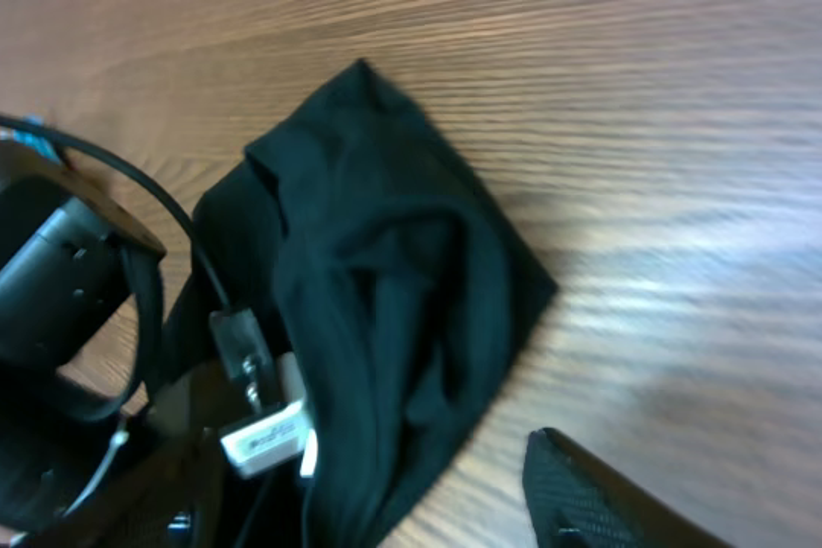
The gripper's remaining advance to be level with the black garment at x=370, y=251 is 112mm.
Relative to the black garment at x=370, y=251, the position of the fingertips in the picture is lower.
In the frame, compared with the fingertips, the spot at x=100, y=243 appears higher.
